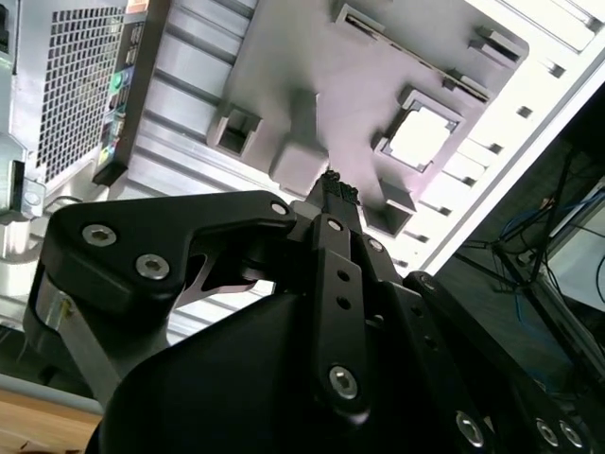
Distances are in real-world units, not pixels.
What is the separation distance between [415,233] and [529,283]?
33.69 inches

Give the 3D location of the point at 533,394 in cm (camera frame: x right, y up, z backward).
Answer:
(5.4, -4.0, -8.7)

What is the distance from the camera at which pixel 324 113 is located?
1.119 feet

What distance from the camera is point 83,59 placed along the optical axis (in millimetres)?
227

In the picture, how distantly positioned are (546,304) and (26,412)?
4.353 feet

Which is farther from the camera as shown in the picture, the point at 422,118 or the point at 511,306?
the point at 511,306

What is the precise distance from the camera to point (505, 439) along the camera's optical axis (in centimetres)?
8.0

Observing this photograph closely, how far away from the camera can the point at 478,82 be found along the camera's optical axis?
12.74 inches

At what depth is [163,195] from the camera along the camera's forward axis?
1.339ft

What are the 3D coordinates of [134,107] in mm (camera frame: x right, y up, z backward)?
(-147, 104, -329)

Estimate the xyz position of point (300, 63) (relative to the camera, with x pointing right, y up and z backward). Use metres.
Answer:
(-0.001, 0.138, -0.320)

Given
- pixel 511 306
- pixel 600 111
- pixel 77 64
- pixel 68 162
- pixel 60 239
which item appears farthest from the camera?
pixel 511 306

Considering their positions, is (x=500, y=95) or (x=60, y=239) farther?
(x=500, y=95)

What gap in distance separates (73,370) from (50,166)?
0.681 ft

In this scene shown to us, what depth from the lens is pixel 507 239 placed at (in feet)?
4.18

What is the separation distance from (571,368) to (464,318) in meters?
2.17

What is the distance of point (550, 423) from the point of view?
8.0 cm

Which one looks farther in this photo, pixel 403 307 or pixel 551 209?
pixel 551 209

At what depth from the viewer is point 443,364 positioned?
0.08m

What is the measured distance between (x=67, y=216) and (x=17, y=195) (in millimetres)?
194

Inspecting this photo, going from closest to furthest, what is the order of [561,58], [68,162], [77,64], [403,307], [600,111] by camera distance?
1. [403,307]
2. [77,64]
3. [68,162]
4. [561,58]
5. [600,111]

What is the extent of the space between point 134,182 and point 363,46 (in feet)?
0.85

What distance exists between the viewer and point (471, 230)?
413 millimetres
